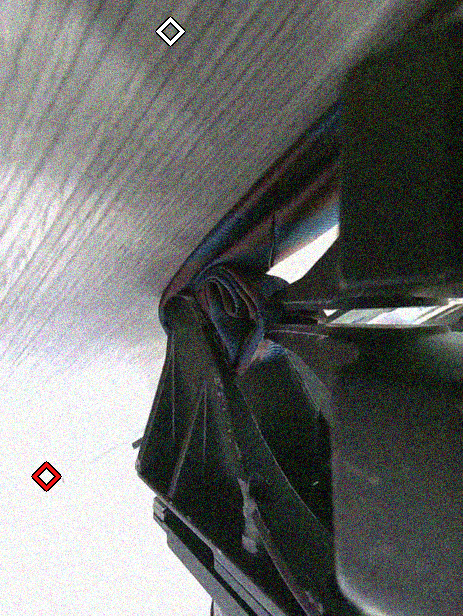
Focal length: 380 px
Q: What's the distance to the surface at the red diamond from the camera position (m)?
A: 0.510
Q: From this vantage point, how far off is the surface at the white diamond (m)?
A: 0.066
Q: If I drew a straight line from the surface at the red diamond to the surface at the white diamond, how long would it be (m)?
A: 0.578
